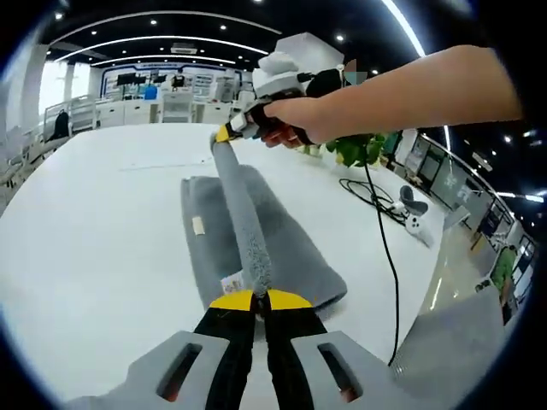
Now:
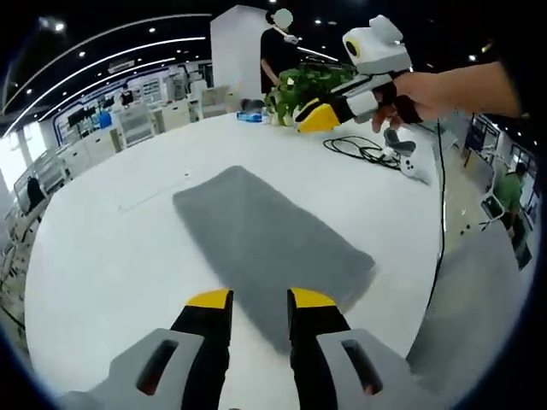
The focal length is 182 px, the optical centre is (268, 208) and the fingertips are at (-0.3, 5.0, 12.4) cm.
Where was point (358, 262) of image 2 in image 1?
[328, 283]
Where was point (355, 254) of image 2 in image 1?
[328, 272]
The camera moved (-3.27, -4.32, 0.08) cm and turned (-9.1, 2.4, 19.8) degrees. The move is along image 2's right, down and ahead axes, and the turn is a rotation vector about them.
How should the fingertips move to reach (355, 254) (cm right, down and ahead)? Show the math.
Match in image 1: (328, 272)
Lens distortion: small
Corrected for the turn = (328, 272) rotated by (9.1, -2.4, -19.8) degrees = (330, 220)
Parallax in y = 220 - 254 = -34 px
Pixels from centre = 220 - 208 = 12 px
Depth = (focal length * move down - pixels from centre * move ahead) / parallax = (182 * (-4.32) - 12 * 0.08) / (-34) = (-786.24 - 0.96) / (-34) = -787.2 / (-34) = 23.2 cm
Right of the camera: about 12.6 cm
Down from the camera: about 6.7 cm
From the fingertips = (right, down, depth) - fingertips = (12.6, 6.7, 23.2) - (-0.3, 5.0, 12.4) = (12.9, 1.7, 10.8) cm
Between the fingers? no
